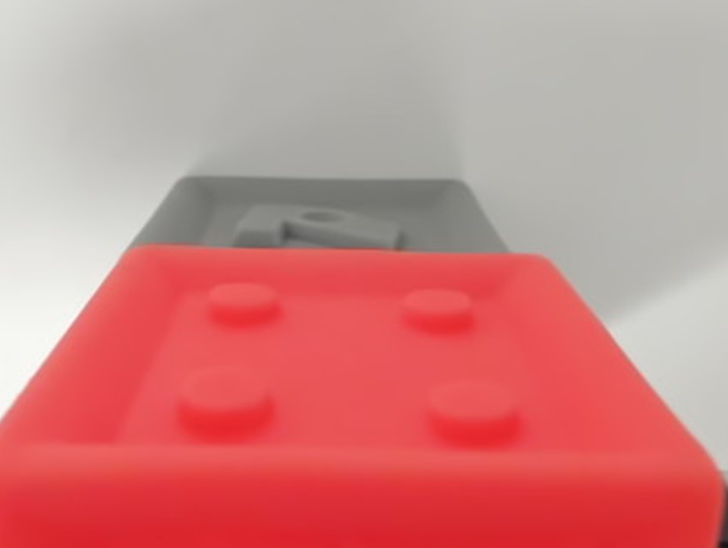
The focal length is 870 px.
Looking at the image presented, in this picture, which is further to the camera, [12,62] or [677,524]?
[12,62]

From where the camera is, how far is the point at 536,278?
102 mm

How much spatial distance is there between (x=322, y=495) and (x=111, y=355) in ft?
0.086

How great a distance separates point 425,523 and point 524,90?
4.25 inches

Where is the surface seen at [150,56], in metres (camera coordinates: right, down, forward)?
(-0.038, -0.039, 0.155)

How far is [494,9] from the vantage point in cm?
15.4

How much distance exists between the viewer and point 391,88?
0.518 feet

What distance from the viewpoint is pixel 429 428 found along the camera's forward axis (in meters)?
0.073

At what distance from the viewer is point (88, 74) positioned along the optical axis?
0.512ft

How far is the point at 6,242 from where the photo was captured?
0.545 ft

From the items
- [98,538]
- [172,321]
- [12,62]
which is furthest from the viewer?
[12,62]

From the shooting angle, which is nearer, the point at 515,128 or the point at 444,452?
the point at 444,452

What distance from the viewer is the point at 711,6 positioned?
155mm

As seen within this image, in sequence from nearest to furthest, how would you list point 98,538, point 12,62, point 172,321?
point 98,538, point 172,321, point 12,62

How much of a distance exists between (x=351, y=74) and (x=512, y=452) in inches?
4.01

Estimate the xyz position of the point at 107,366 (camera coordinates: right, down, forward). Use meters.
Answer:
(-0.023, 0.008, 0.079)

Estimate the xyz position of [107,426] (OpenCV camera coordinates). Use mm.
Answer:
(-21, 12, 71)

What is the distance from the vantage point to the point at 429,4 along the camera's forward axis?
15.3 cm

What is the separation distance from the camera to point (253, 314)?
0.090m

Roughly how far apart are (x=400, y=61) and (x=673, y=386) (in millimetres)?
85

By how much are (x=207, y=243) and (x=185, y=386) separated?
60 mm

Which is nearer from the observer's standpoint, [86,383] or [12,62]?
[86,383]
